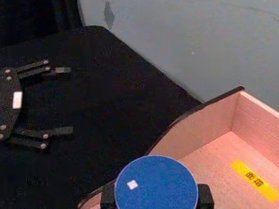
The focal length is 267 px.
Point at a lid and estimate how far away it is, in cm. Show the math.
Location: (156, 192)
Opposite edges: (114, 193), (198, 193)
Size in pixels = 198 - 114 = 84 px
Physical size ≈ 4.7 cm
Distance from the camera = focal length · physical size / size in pixels = 267 · 4.7 / 84 = 14.9 cm
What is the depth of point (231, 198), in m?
0.23
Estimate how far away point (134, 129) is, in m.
0.43
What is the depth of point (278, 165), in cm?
25.4
